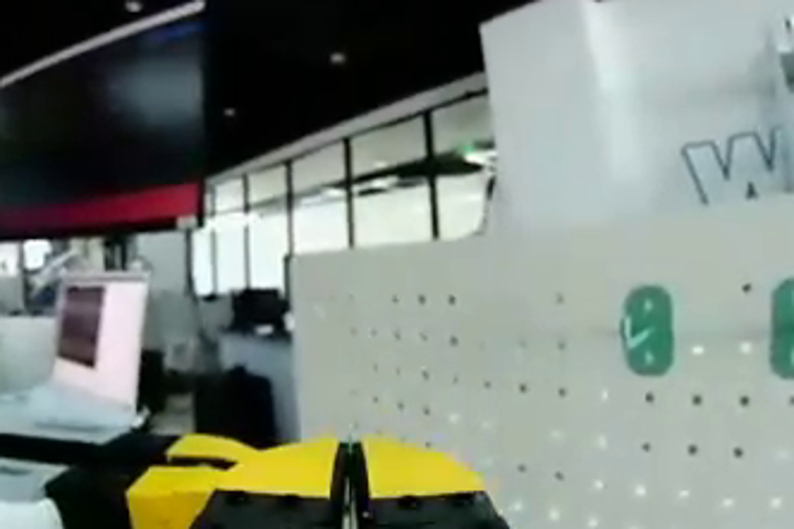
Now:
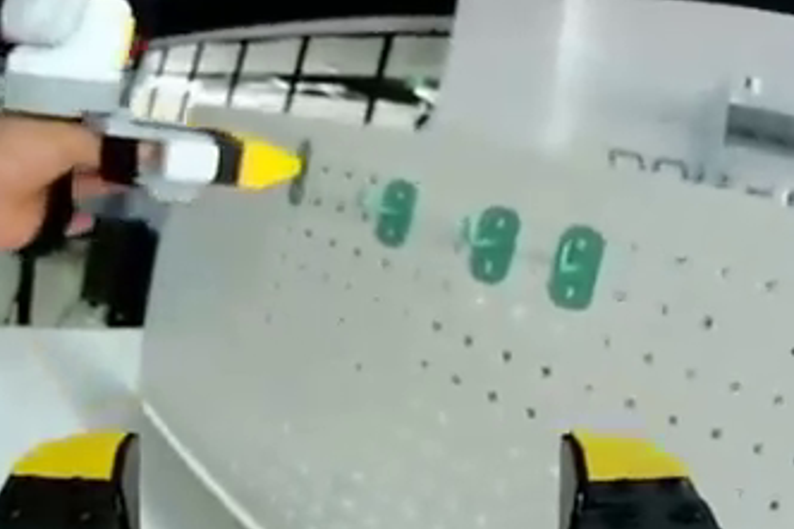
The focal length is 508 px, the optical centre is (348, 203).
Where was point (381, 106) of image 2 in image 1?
[443, 184]
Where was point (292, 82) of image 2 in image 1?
[347, 187]
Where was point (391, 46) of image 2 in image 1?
[431, 122]
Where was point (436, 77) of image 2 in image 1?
[487, 138]
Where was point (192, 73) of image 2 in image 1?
[246, 205]
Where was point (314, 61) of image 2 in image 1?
[361, 159]
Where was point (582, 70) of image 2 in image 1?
[626, 79]
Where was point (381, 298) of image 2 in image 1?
[651, 451]
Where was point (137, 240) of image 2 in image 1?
[242, 391]
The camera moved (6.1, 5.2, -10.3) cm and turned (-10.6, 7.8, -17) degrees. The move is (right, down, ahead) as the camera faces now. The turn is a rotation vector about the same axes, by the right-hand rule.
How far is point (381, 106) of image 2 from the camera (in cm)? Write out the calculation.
Same point in image 1: (443, 184)
Lens distortion: small
Without the rotation = (443, 184) rotated by (10.6, -7.8, 17) degrees = (390, 109)
Parallax in x = 390 - 381 = 9 px, too small to triangulate
Depth: about 412.4 cm
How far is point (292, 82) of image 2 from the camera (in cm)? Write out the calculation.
Same point in image 1: (347, 187)
Lens distortion: small
Without the rotation = (347, 187) rotated by (10.6, -7.8, 17) degrees = (297, 82)
Parallax in x = 297 - 292 = 5 px, too small to triangulate
Depth: about 477.0 cm
